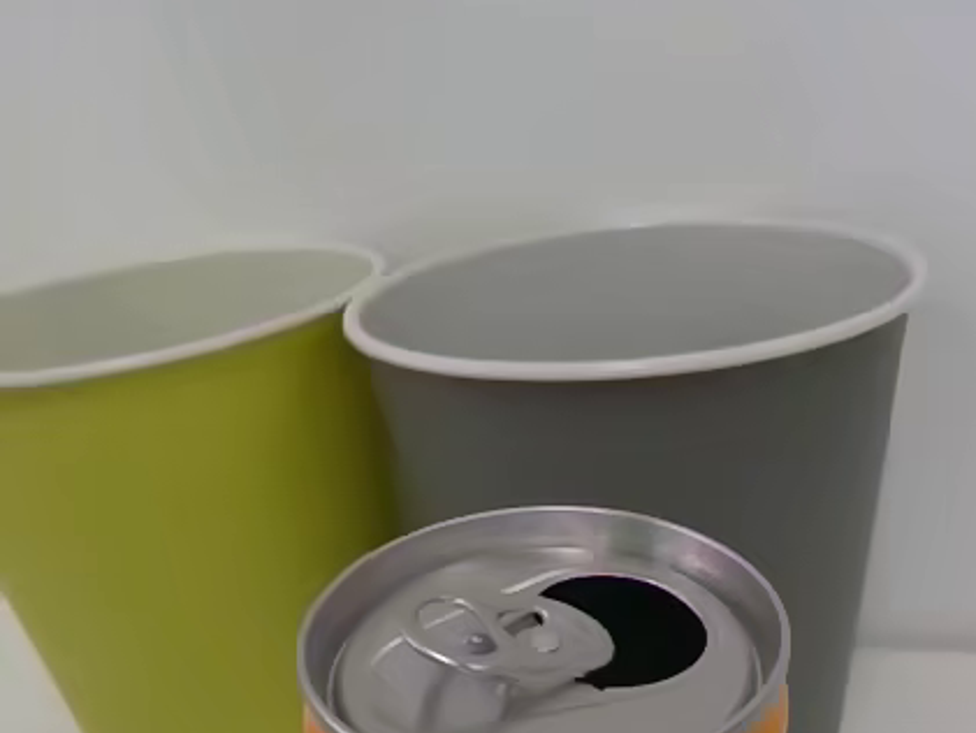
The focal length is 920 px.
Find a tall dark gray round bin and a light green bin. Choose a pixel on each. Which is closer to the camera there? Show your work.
Tall dark gray round bin: at (759, 393), depth: about 25.2 cm
Light green bin: at (172, 490), depth: about 33.0 cm
Depths: 25.2 < 33.0
Closer to the camera: tall dark gray round bin
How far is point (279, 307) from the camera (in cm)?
46.8
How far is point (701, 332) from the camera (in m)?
0.422
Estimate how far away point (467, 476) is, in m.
0.282
